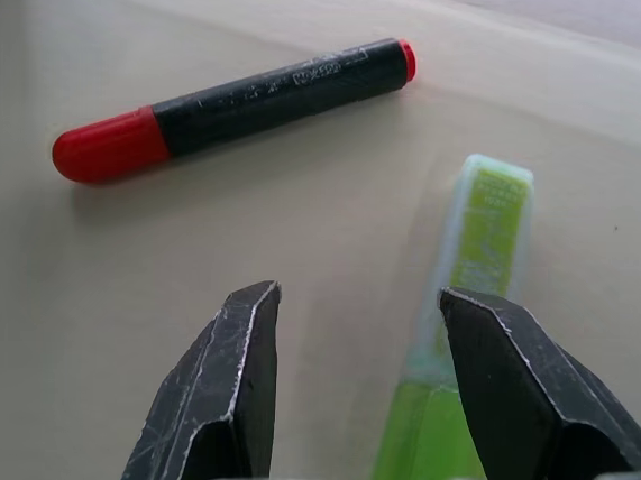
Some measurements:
How long is the marker seen at x=103, y=150 from one end to the other? -> 11.9 centimetres.
How far from the camera would you say the marker seen at x=103, y=150 is? -> 13.2 centimetres.
How wide must the gripper open to fit around the marker seen at x=103, y=150? -> 1.7 centimetres.
The lime-green translucent highlighter seen at x=428, y=450 is how far from the camera? -> 10.2 centimetres.
